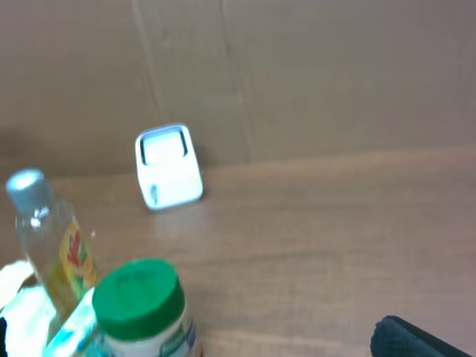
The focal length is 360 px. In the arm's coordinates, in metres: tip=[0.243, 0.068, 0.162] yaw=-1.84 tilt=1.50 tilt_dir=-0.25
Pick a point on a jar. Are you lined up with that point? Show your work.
Jar: pixel (145, 320)
Going straight down, the gripper lands: below the image
Gap right in the image ~ -0.062 m
Gap up in the image ~ 0.108 m
Image right, in the arm's axes = (cos(yaw), sin(yaw)) = (cos(-1.84), sin(-1.84)) = (-0.266, -0.964)
Image up, in the arm's axes = (-sin(yaw), cos(yaw)) = (0.964, -0.266)
Move = gap right * image right + gap up * image up = -0.062 * (-0.266, -0.964) + 0.108 * (0.964, -0.266) = (0.121, 0.031) m
Goal = tip + move = (0.243, 0.068) + (0.121, 0.031) = (0.364, 0.099) m
Length of the move = sqrt(0.121**2 + 0.031**2) = 0.125 m
Lined up (within 0.02 m)? 0.125 >= 0.02, so no
